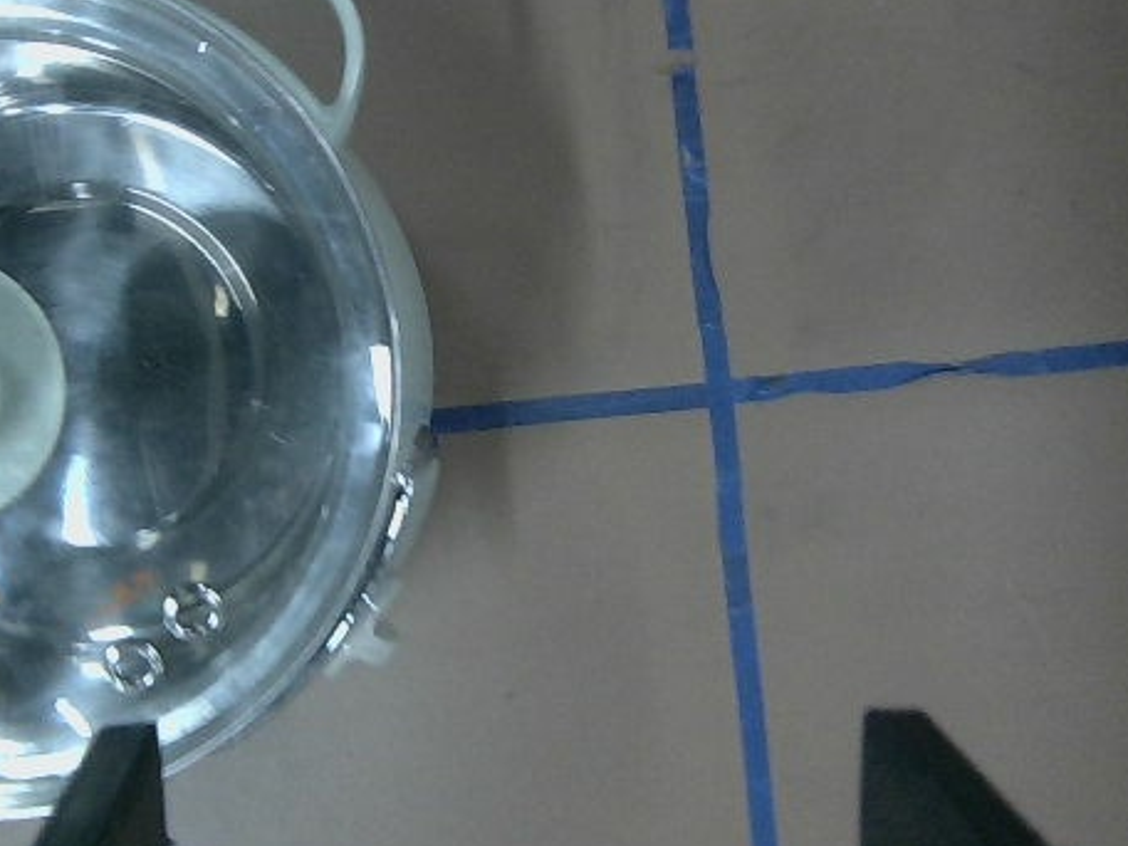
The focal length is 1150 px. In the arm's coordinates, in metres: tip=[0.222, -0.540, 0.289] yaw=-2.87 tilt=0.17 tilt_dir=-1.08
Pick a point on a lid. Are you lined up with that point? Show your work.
Lid: at (8, 424)
Where the gripper would land: (482, 515)
Error right in the image ≈ -0.117 m
Error up in the image ≈ 0.044 m
Image right, in the arm's axes = (cos(yaw), sin(yaw)) = (cos(-2.87), sin(-2.87)) = (-0.963, -0.268)
Image up, in the arm's axes = (-sin(yaw), cos(yaw)) = (0.268, -0.963)
Move = error right · image right + error up · image up = -0.117 · (-0.963, -0.268) + 0.044 · (0.268, -0.963) = (0.124, -0.011) m
New position = tip + move = (0.222, -0.540) + (0.124, -0.011) = (0.346, -0.551) m
Length of the move = √(0.124² + (-0.011)²) = 0.124 m
Lined up (within 0.02 m)? 0.124 ≥ 0.02, so no
